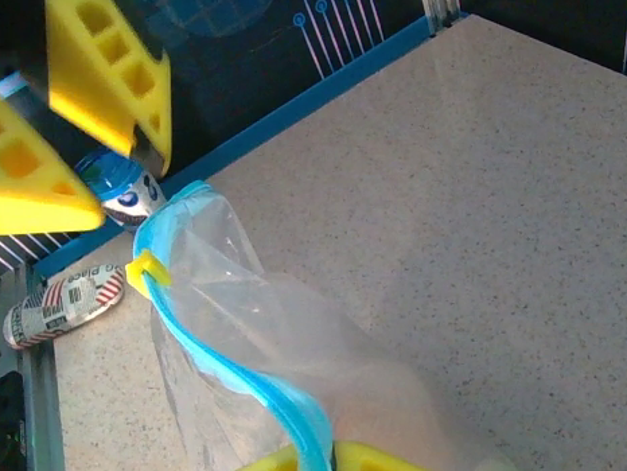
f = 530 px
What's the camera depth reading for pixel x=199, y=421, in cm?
~46.9 cm

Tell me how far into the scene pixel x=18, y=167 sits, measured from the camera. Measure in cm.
~15.9 cm

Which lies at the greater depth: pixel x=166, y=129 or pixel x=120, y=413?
pixel x=120, y=413

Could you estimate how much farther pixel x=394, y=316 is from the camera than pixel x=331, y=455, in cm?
~39.0 cm

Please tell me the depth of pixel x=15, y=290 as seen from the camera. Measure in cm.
~72.8 cm

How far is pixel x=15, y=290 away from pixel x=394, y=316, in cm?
~55.0 cm

